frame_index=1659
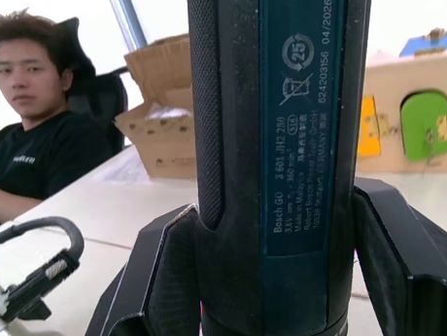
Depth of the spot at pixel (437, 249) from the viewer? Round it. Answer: about 6 cm
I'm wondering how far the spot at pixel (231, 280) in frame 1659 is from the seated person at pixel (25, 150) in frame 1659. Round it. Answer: about 109 cm
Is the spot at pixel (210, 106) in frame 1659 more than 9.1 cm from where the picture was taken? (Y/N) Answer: N
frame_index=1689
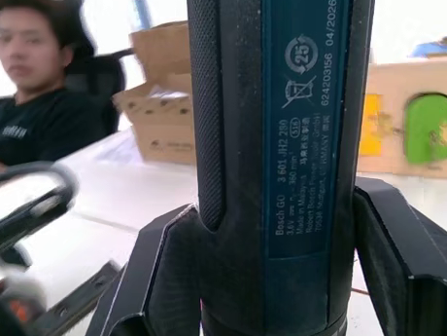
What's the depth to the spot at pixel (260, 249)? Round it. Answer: about 8 cm
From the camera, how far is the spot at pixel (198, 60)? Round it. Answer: about 7 cm
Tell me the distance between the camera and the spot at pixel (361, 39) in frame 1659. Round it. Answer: about 7 cm
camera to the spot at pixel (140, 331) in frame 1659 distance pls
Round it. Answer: about 6 cm
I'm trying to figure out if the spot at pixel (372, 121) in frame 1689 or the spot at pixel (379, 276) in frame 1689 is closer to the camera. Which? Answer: the spot at pixel (379, 276) in frame 1689
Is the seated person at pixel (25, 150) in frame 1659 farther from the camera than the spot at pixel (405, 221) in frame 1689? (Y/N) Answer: Y
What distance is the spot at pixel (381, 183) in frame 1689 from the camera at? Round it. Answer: about 8 cm
